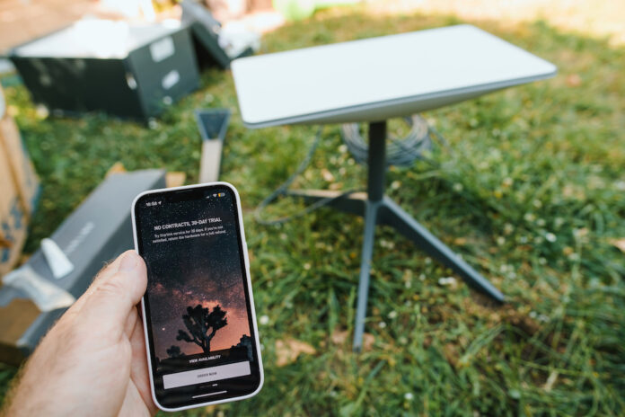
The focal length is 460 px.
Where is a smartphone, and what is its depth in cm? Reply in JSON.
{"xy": [197, 296], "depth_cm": 30.7}
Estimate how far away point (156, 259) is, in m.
0.305
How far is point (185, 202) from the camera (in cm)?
30.5
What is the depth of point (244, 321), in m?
0.309
